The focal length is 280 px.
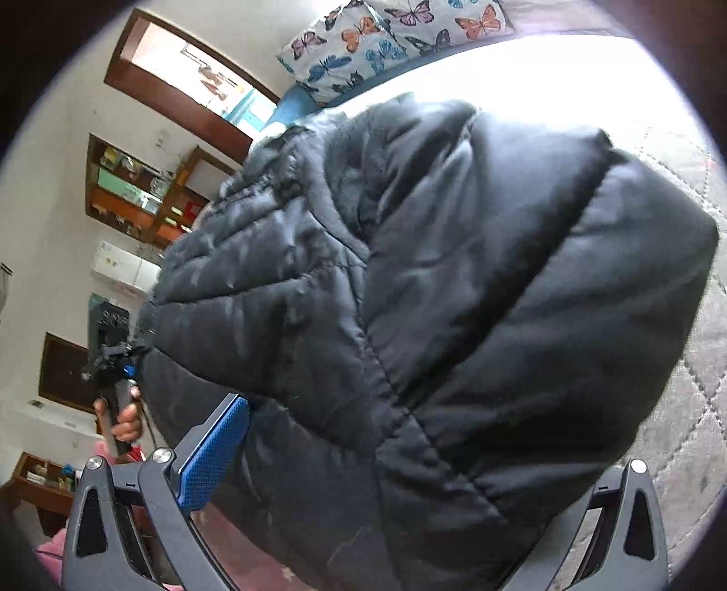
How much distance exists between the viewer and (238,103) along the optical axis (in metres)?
2.022

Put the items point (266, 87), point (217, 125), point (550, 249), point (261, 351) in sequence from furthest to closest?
point (217, 125), point (266, 87), point (261, 351), point (550, 249)

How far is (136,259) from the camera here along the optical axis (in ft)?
8.954

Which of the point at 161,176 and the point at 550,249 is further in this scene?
the point at 161,176

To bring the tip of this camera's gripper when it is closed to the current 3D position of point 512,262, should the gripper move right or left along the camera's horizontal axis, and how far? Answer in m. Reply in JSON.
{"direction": "right", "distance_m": 0.040}

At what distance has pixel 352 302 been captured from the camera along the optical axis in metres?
0.108

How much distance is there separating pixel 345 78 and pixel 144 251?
3386 millimetres

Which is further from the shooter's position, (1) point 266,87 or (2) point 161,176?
(2) point 161,176

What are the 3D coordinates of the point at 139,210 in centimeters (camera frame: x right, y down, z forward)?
(-289.9, -128.6, 255.1)

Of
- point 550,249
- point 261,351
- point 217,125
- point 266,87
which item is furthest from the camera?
point 217,125

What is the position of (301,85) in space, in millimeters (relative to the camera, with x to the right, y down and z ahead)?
(-359, -1275, 1167)

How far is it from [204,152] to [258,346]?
8.396 feet

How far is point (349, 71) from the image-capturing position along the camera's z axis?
104.6cm

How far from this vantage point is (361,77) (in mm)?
1077

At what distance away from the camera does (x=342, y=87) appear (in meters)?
1.134

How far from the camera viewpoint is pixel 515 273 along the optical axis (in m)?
0.069

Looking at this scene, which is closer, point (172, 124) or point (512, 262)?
point (512, 262)

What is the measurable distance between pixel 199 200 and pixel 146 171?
2.335 feet

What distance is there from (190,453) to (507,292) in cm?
10.7

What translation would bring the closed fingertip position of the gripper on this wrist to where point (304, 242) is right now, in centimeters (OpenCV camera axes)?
(-3.0, -6.9, 0.0)

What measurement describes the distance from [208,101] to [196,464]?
11.411ft

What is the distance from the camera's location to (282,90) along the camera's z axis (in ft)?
4.487

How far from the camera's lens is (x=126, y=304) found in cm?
277.4

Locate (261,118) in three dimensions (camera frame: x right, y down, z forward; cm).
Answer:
(-110.1, -206.2, 232.7)

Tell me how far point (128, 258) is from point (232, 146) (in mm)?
2228

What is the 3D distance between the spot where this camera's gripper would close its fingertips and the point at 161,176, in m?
2.945

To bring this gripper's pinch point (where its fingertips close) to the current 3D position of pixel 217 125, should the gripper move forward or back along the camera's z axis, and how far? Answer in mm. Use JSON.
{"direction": "forward", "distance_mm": 1600}
